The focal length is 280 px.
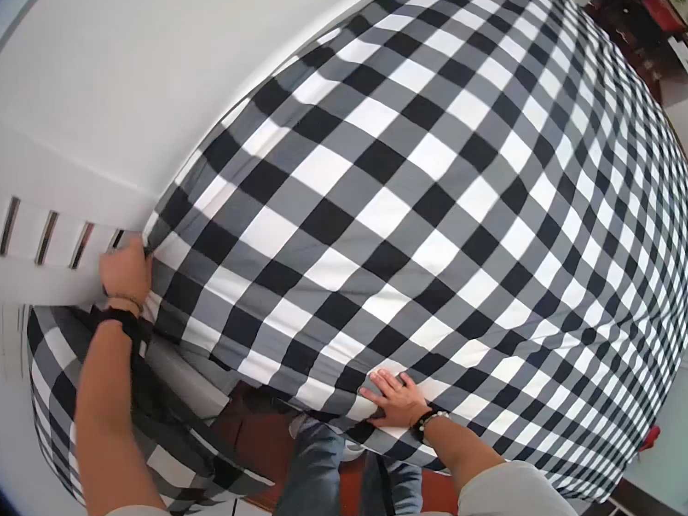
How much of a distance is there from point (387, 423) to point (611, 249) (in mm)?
693

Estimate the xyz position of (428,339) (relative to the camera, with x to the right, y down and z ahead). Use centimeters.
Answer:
(15.8, 15.5, 50.3)

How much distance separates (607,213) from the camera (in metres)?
0.473

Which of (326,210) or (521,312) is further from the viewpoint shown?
(521,312)

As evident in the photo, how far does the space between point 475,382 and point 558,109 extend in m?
0.618

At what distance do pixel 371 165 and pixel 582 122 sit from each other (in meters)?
0.547

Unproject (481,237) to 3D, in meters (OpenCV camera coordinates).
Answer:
(0.236, -0.033, 0.445)

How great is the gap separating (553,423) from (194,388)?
0.860m

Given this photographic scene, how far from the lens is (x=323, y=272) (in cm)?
43.9

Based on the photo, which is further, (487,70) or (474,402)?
(474,402)

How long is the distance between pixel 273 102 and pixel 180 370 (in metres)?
0.492

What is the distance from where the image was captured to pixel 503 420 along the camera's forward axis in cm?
51.0

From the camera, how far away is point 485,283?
0.461 meters

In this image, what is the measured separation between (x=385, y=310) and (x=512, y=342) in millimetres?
294

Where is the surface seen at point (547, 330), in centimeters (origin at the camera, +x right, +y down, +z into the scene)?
(44.2, 16.6, 48.8)

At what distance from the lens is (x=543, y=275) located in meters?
0.466

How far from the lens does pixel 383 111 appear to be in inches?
15.77

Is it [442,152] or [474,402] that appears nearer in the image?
[442,152]

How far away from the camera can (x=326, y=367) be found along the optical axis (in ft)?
1.633

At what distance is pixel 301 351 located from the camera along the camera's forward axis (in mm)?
483

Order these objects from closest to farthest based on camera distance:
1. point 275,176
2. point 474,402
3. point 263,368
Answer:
point 275,176 → point 263,368 → point 474,402

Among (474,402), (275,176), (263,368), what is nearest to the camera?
(275,176)

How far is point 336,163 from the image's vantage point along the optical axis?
39.2 cm
